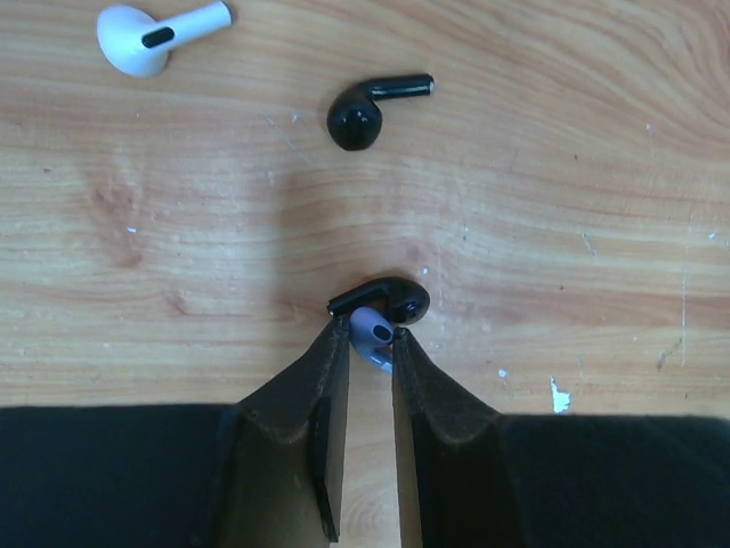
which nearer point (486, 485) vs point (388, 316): point (486, 485)
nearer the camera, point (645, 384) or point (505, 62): point (505, 62)
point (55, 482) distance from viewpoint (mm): 31
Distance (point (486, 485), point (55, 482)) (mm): 32
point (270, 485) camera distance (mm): 50
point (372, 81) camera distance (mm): 125
